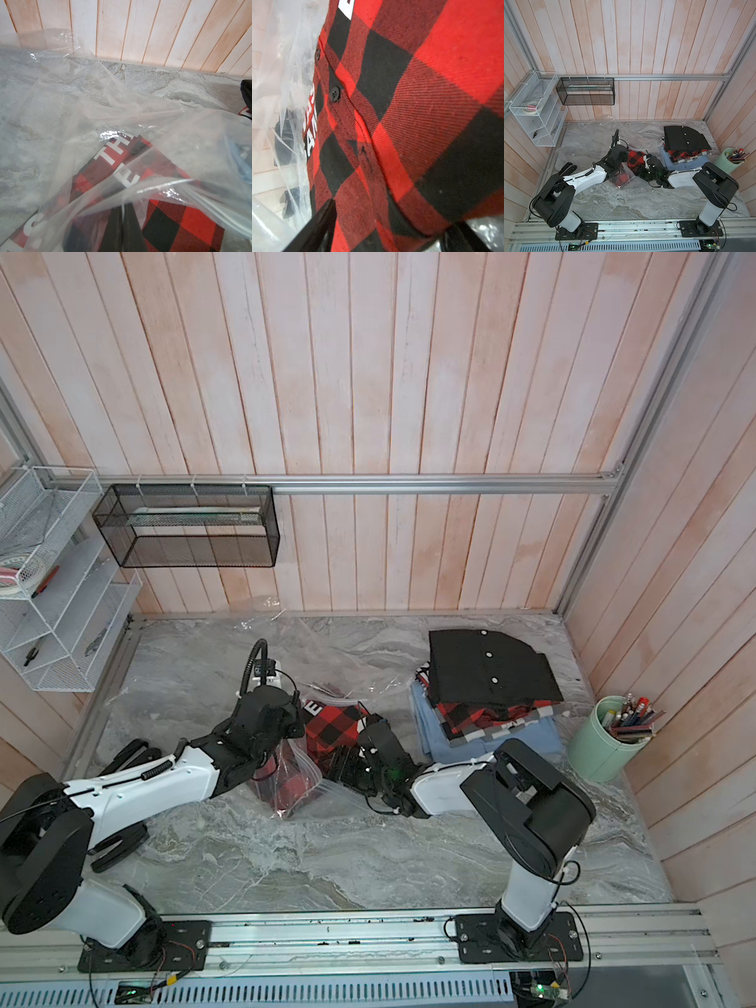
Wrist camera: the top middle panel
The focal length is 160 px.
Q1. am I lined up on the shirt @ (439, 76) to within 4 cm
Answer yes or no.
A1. No.

